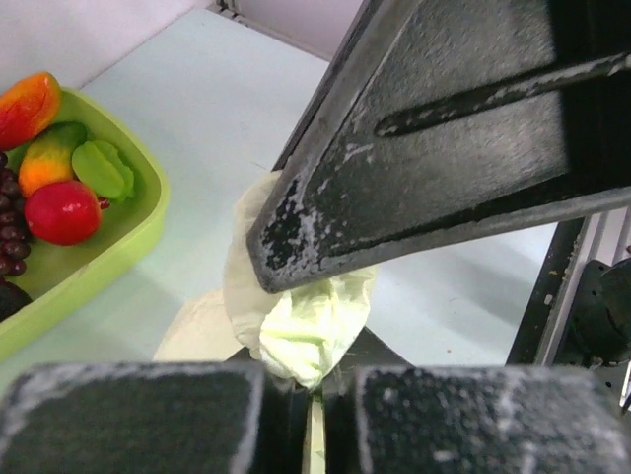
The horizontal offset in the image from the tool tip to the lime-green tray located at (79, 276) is 0.24 m left.
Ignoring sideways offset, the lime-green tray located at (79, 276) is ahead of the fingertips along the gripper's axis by 0.15 m.
